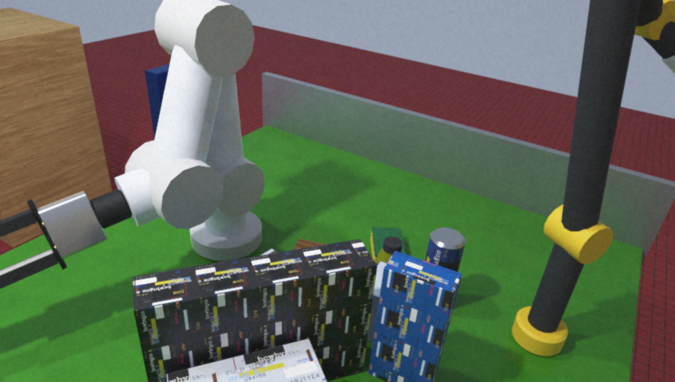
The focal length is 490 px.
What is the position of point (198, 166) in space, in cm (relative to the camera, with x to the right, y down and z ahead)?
(-19.0, -3.3, 66.7)

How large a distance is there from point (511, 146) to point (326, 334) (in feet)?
2.066

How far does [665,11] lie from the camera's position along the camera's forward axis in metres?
0.705

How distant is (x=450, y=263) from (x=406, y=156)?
19.09 inches

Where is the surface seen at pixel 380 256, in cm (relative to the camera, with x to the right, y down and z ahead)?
(6.9, 10.5, 77.7)

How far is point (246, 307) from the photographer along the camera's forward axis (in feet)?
1.770

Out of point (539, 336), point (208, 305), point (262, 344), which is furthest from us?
point (539, 336)

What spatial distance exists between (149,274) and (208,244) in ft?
1.003

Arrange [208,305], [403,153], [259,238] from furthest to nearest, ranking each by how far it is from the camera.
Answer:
[403,153] > [259,238] > [208,305]

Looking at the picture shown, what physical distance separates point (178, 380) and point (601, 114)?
53.6 centimetres

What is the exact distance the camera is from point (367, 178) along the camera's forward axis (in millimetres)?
1147

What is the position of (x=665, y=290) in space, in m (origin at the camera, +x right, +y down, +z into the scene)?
(1.503, 0.459, 2.238)

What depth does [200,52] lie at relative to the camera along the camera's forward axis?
652 millimetres

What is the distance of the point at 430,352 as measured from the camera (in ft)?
1.979

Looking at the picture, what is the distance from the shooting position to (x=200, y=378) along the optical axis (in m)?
0.532

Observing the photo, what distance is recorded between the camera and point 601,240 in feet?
2.040

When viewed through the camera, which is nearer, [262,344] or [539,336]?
[262,344]

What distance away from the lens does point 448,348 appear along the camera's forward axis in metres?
0.721

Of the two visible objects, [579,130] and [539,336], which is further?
[539,336]

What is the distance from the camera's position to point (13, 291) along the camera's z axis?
762mm

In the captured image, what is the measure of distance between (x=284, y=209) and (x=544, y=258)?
517 mm

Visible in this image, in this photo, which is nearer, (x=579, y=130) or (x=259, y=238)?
(x=579, y=130)

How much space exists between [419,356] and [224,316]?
25.1 cm
